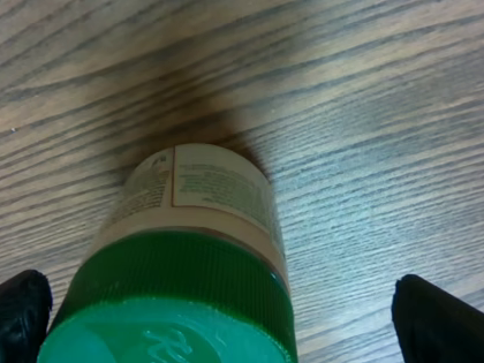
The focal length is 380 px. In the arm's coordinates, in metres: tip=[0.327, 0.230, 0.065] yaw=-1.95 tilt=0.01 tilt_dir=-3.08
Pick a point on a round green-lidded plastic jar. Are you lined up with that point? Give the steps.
Round green-lidded plastic jar: at (178, 299)
Where the gripper would land: (228, 292)
Offset right in the picture ≈ -0.010 m
Offset up in the picture ≈ 0.012 m
Picture right, in the arm's axes = (cos(yaw), sin(yaw)) = (cos(-1.95), sin(-1.95)) = (-0.370, -0.929)
Picture up, in the arm's axes = (-sin(yaw), cos(yaw)) = (0.929, -0.370)
Move = offset right · picture right + offset up · picture up = -0.010 · (-0.370, -0.929) + 0.012 · (0.929, -0.370) = (0.015, 0.005) m
Goal = tip + move = (0.327, 0.230) + (0.015, 0.005) = (0.342, 0.235) m
Length of the move = √(0.015² + 0.005²) = 0.016 m
Lined up (within 0.02 m)? 0.016 < 0.02, so yes
